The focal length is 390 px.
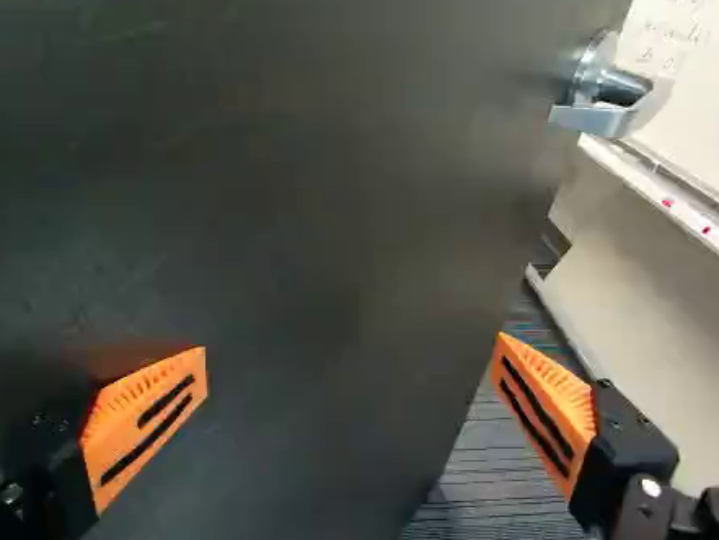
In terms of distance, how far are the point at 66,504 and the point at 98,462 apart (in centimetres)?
1.5

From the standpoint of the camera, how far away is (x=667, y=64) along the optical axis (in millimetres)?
920

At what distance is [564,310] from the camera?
147.8 cm

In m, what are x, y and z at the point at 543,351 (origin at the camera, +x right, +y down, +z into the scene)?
(0.649, 0.285, 1.417)

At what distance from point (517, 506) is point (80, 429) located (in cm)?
116.8

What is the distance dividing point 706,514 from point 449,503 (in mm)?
1064

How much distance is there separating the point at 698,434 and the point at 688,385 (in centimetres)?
11.6

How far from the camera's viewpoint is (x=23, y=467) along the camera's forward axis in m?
0.097

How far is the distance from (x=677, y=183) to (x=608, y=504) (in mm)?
1082

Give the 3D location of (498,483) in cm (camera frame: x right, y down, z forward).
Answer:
(36.5, 56.5, 106.3)

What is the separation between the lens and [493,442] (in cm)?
114.8

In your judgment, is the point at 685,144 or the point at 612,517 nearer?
the point at 612,517

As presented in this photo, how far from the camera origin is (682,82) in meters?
0.887

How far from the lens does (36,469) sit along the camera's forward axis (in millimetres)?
97

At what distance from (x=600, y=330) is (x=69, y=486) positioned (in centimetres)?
151.0

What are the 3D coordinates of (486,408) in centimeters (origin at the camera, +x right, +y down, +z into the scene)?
(38.9, 42.4, 123.0)

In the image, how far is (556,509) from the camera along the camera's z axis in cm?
102.1

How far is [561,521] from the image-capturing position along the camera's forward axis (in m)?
1.003

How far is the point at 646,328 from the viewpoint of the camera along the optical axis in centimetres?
116.0
